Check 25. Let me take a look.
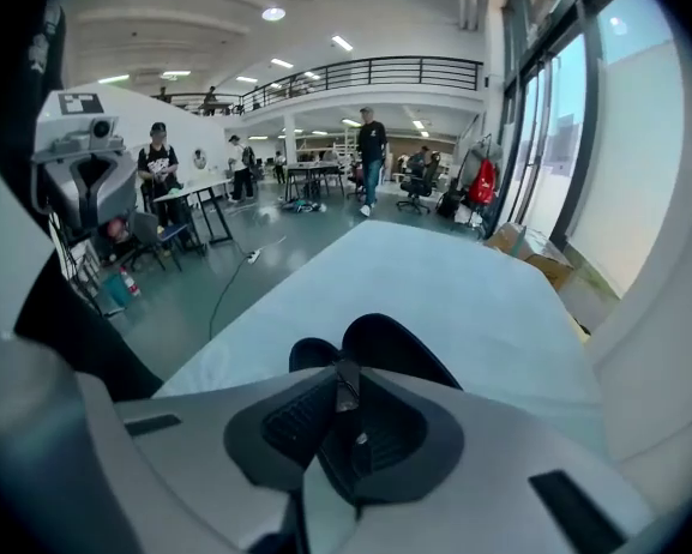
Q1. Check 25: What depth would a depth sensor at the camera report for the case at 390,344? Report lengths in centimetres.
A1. 18.4

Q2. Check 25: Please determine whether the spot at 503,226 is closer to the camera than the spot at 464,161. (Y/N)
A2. Y

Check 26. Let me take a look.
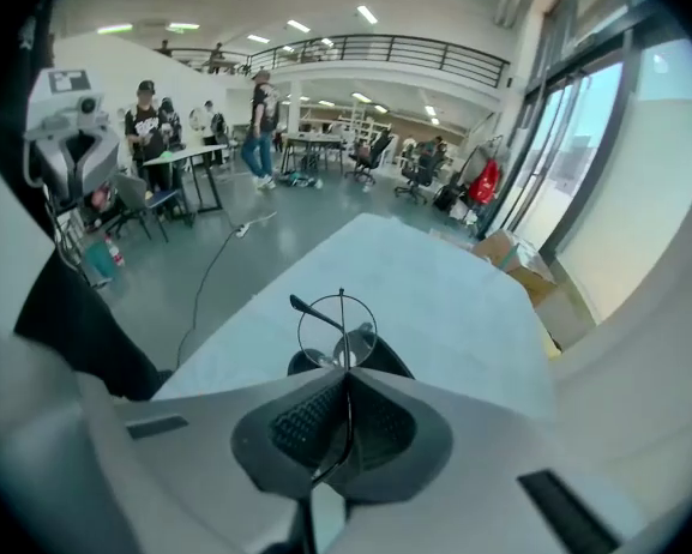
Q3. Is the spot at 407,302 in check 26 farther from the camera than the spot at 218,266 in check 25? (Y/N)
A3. N

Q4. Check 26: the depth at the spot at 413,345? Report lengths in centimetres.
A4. 26.6

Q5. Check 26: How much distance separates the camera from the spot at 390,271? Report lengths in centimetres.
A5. 39.0

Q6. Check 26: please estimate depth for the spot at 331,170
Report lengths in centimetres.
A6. 367.4

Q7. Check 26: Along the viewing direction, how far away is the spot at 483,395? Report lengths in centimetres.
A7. 20.9

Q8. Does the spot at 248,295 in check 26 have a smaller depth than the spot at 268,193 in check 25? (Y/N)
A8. Y

